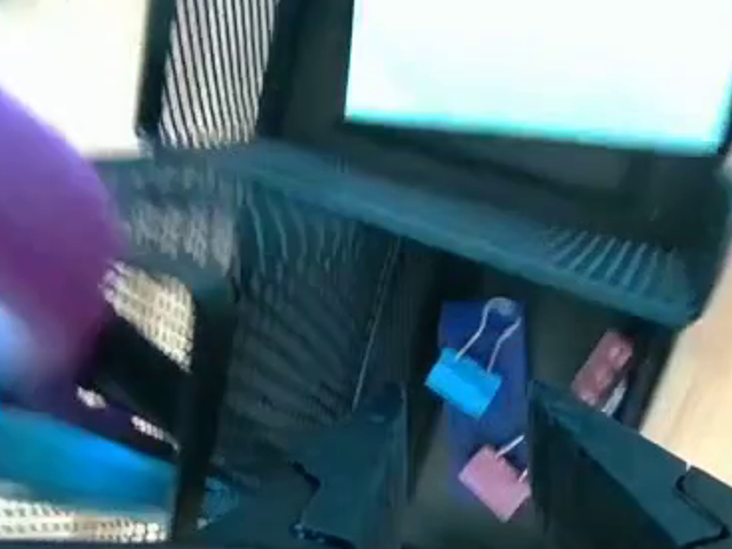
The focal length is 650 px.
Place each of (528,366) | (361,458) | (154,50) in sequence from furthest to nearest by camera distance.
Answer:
1. (528,366)
2. (154,50)
3. (361,458)

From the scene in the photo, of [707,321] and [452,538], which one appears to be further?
[452,538]

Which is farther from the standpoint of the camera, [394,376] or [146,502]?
[394,376]

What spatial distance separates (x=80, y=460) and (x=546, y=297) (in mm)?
105

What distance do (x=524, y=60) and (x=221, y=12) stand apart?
6.0 centimetres

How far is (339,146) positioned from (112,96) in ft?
0.232

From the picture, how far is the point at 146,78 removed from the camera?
0.394 feet

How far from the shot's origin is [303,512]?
62 millimetres

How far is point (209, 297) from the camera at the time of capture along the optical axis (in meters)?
0.065

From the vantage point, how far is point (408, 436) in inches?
6.43

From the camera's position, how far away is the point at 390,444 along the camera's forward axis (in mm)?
84

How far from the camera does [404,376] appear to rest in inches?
6.27

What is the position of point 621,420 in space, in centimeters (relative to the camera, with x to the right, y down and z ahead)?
(5.5, 3.1, 13.4)

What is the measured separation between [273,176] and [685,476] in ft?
0.267

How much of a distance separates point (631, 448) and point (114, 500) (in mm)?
61

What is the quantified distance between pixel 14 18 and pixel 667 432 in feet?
0.670

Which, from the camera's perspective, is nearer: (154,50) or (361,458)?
(361,458)

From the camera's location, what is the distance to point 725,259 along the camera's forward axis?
0.095 meters

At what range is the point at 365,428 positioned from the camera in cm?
8.3

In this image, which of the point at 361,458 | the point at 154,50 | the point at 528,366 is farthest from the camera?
the point at 528,366

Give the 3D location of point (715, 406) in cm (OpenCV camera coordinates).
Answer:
(7.7, 2.9, 13.8)

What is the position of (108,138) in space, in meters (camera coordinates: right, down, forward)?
(-0.072, -0.038, 0.183)

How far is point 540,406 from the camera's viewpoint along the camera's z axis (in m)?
0.091
